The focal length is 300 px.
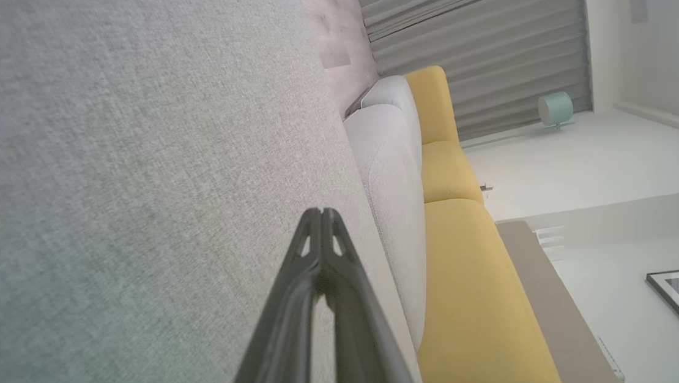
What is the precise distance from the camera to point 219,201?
14.8cm

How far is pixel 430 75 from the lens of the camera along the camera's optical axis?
2732 millimetres

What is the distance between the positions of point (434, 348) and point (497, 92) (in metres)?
3.213

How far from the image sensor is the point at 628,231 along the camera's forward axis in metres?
1.783

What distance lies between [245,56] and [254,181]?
8.6 cm

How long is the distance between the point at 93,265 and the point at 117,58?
80mm

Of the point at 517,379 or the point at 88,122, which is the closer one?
the point at 88,122

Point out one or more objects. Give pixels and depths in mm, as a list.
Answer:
- mint-green lamp (555,109): 2811 mm

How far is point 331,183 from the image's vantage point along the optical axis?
0.286 meters

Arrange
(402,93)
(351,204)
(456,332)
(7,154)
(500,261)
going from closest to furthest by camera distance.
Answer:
(7,154) → (351,204) → (456,332) → (500,261) → (402,93)

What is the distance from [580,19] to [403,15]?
1683 mm

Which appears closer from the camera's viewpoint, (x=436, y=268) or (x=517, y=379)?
(x=517, y=379)

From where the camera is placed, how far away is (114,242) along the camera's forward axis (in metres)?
0.100

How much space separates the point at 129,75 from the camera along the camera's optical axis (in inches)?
4.54

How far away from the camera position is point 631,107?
292.8 centimetres

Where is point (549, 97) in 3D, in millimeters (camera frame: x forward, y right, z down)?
(2873, 1952, -880)

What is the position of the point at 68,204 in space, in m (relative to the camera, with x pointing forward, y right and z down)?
(0.089, -0.087, 0.004)

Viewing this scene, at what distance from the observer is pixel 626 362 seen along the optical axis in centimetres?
118.5
